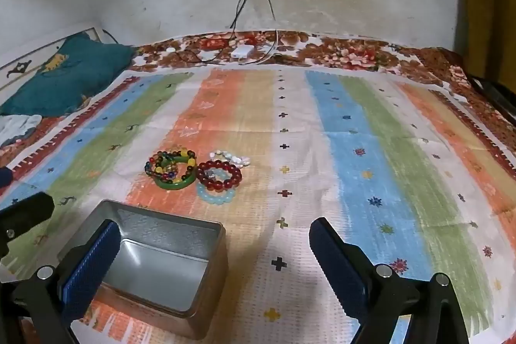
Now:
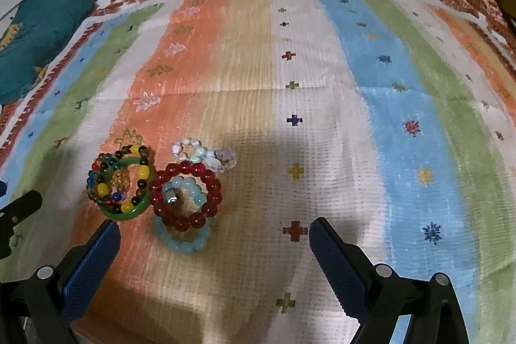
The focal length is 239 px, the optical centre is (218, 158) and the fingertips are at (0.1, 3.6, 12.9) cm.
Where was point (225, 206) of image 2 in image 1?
[242, 183]
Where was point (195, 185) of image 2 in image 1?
[225, 171]
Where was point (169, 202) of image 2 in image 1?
[210, 177]
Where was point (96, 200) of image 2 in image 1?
[155, 175]
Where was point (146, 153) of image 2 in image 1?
[193, 153]
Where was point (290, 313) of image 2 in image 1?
[285, 229]
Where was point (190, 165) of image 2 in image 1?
[221, 162]
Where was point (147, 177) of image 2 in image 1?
[194, 165]
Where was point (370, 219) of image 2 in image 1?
[329, 188]
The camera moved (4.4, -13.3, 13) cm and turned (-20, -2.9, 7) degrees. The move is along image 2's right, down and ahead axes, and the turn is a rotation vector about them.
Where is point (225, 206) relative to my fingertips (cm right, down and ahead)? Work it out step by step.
In image 1: (242, 183)
Lens distortion: small
With the camera's turn undone = (242, 183) rotated by (20, 2.9, -7) degrees = (253, 94)
Disparity in y = 94 - 206 = -112 px
Pixels from centre = 94 - 158 = -64 px
Depth = (focal length · move down - pixels from centre · move ahead) / disparity = (239 · (-13.3) - (-64) · 13) / (-112) = (-3178.7 - (-832)) / (-112) = -2346.7 / (-112) = 21.0 cm
Right of the camera = (x - centre x) · depth / focal length = (225 - 218) · 21.0 / 239 = 0.6 cm
Down from the camera = (y - centre y) · depth / focal length = (206 - 158) · 21.0 / 239 = 4.2 cm
From the fingertips = (right, down, depth) - fingertips = (0.6, 4.2, 21.0) - (0.1, 3.6, 12.9) = (0.5, 0.6, 8.1) cm
Between the fingers? no
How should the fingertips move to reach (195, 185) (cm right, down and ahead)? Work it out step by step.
In image 1: (225, 171)
Lens distortion: small
With the camera's turn undone = (225, 171) rotated by (20, 2.9, -7) degrees = (234, 84)
Disparity in y = 84 - 185 = -101 px
Pixels from centre = 84 - 158 = -74 px
Depth = (focal length · move down - pixels from centre · move ahead) / disparity = (239 · (-13.3) - (-74) · 13) / (-101) = (-3178.7 - (-962)) / (-101) = -2216.7 / (-101) = 21.9 cm
Right of the camera = (x - centre x) · depth / focal length = (195 - 218) · 21.9 / 239 = -2.1 cm
Down from the camera = (y - centre y) · depth / focal length = (185 - 158) · 21.9 / 239 = 2.5 cm
From the fingertips = (right, down, depth) - fingertips = (-2.1, 2.5, 21.9) - (0.1, 3.6, 12.9) = (-2.2, -1.1, 9.0) cm
Between the fingers? no
